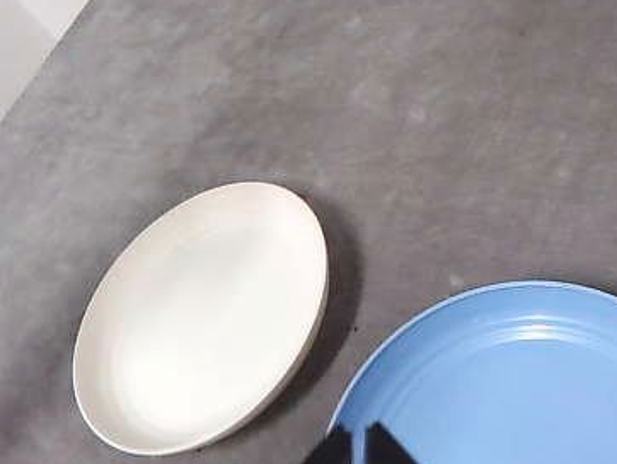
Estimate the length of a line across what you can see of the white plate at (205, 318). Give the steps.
Actual span ≈ 19.8 cm
Edges: (92, 431), (312, 210)
Span in pixels = √((312 − 92)² + (431 − 210)²) = 312 px
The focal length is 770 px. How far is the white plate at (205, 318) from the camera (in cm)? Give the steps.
Distance = focal length × actual span ÷ span in pixels = 770 × 19.8 ÷ 312 = 48.9 cm
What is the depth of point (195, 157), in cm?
64.0
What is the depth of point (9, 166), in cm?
77.0
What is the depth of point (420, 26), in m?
0.592
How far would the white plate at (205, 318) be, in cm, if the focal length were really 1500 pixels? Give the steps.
Distance = focal length × actual span ÷ span in pixels = 1500 × 19.8 ÷ 312 = 95.2 cm
